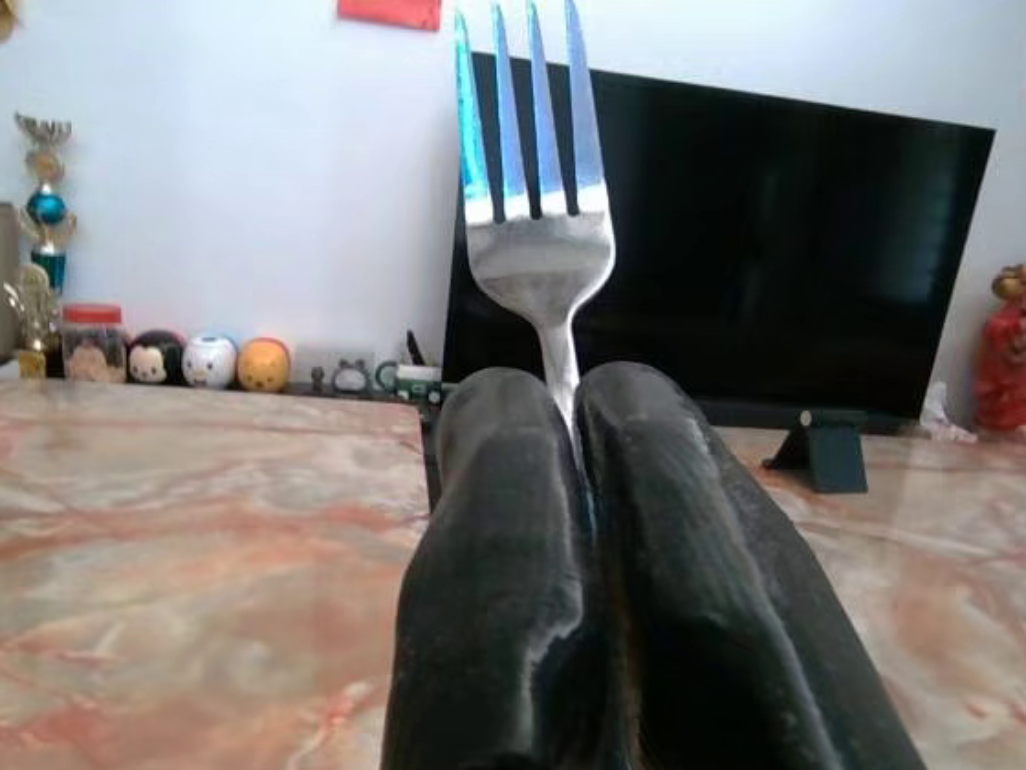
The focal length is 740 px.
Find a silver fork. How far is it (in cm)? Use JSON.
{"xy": [543, 266], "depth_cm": 11.7}
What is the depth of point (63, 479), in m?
0.580
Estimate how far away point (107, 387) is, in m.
0.860
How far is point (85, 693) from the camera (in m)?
0.342
